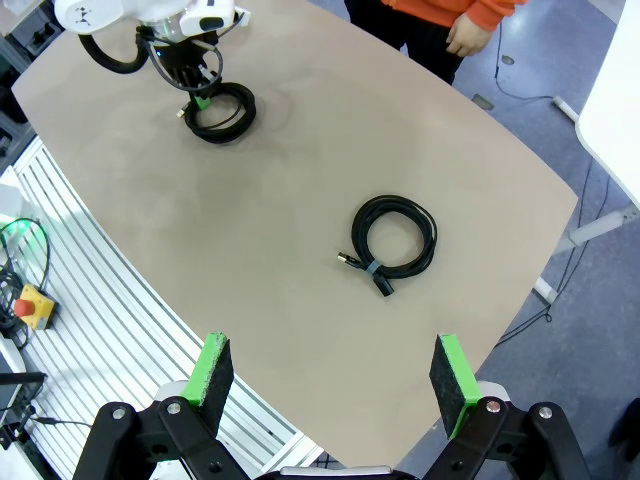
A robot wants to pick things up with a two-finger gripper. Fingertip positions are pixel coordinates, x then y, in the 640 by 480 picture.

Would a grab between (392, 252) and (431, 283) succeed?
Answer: Yes

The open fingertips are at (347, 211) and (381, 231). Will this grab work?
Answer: Yes

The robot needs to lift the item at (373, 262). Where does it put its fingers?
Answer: [[349, 213], [376, 232]]

